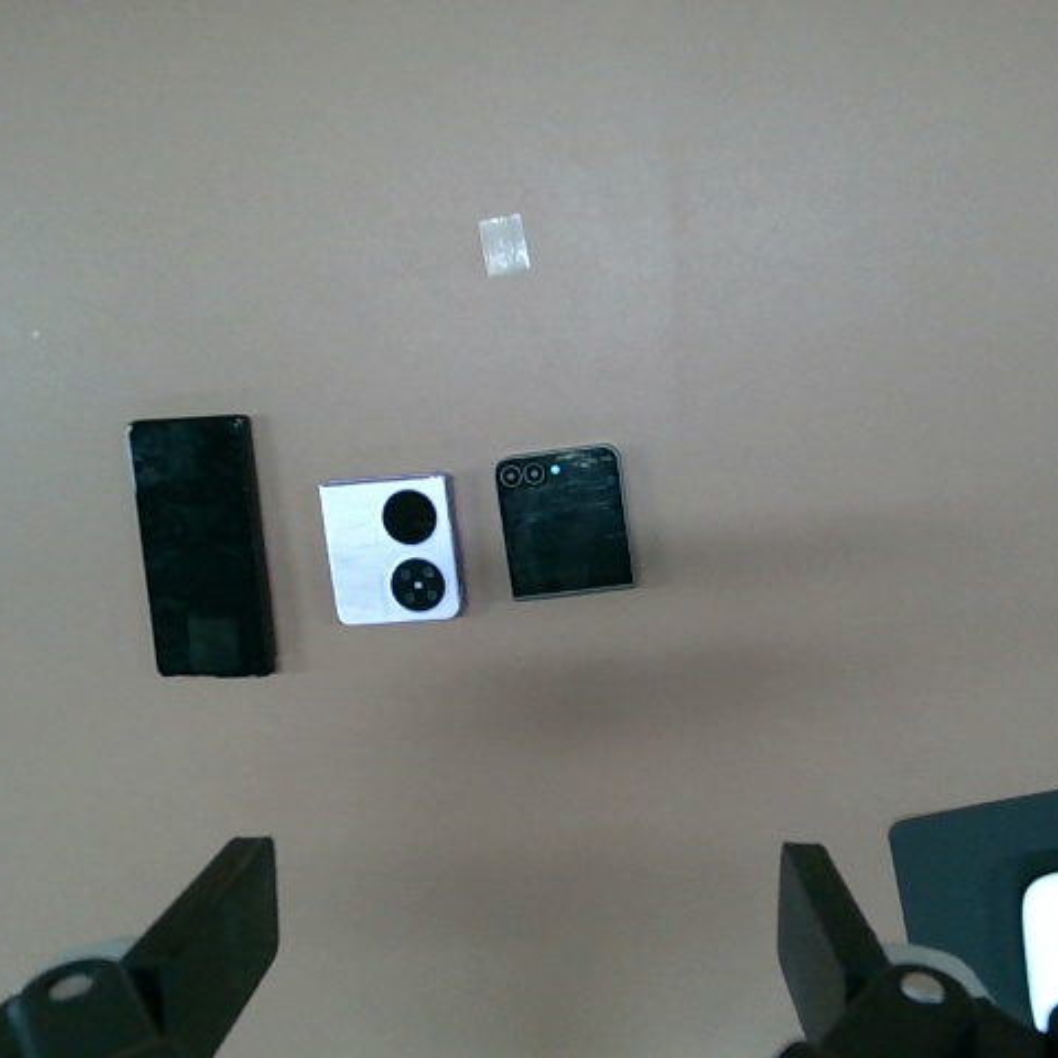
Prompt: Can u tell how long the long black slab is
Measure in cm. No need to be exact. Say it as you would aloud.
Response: Sixteen centimetres

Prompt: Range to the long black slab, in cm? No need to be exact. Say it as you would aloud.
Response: Fifty centimetres

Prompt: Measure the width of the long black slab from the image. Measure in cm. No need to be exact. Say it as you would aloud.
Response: Seven centimetres

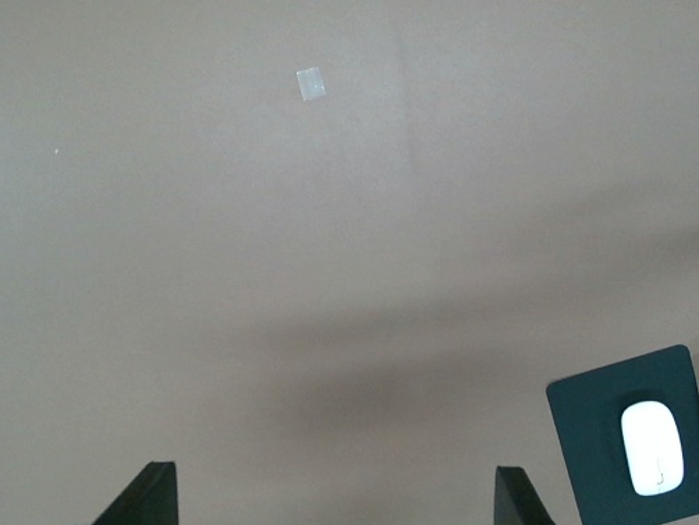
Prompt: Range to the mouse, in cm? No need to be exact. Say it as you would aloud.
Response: Fifty-nine centimetres

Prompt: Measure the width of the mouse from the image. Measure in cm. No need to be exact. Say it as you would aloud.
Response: Six centimetres

